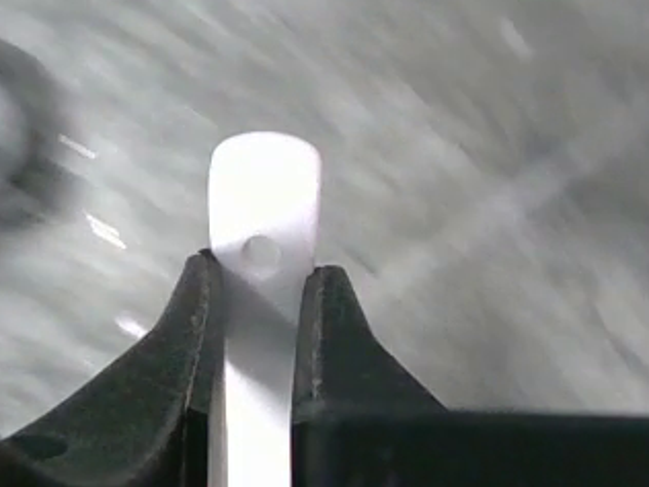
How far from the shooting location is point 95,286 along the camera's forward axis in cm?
25.6

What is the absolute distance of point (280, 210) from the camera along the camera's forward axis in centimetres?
14.5

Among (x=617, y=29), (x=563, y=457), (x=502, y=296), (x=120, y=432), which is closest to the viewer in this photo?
(x=563, y=457)

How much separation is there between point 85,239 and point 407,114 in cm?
9.8

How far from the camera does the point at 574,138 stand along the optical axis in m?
0.228

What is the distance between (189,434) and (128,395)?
0.012 meters

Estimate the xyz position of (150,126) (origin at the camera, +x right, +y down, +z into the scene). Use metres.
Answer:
(-0.048, -0.032, 0.242)

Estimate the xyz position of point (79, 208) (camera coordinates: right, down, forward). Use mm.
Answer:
(-69, -10, 251)

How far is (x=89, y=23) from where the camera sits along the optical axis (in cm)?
23.7

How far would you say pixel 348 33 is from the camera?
0.229m

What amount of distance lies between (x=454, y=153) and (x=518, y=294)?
1.64 inches

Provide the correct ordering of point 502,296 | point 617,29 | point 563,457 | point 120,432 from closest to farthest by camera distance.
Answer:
point 563,457 < point 120,432 < point 617,29 < point 502,296

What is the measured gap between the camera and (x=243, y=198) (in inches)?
5.72

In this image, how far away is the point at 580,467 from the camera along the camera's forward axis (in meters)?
0.033

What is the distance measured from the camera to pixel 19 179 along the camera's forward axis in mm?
248

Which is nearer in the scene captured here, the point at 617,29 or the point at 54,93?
the point at 617,29

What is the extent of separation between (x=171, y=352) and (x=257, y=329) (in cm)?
3.9

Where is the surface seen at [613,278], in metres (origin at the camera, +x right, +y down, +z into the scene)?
(0.075, 0.009, 0.235)

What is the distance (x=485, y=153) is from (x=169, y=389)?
0.157 meters

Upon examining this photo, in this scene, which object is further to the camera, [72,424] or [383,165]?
[383,165]

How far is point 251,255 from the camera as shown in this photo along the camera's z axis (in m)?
0.144

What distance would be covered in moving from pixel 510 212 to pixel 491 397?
0.170 ft

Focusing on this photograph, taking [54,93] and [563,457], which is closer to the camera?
[563,457]
